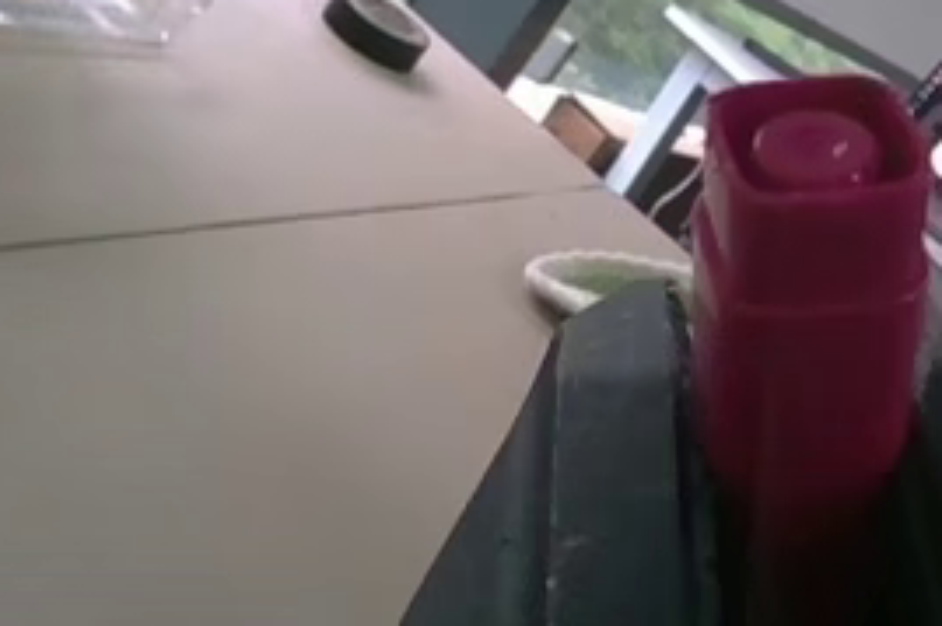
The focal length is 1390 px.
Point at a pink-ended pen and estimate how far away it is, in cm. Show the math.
Position in the image: (807, 302)
Edge pixels: (695, 361), (919, 361)
Size in pixels = 919 - 695 = 224 px
Physical size ~ 1.1 cm
Distance from the camera = focal length * physical size / size in pixels = 1390 * 1.1 / 224 = 6.8 cm
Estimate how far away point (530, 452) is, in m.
0.07
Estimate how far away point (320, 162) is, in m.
0.51
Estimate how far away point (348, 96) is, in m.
0.59
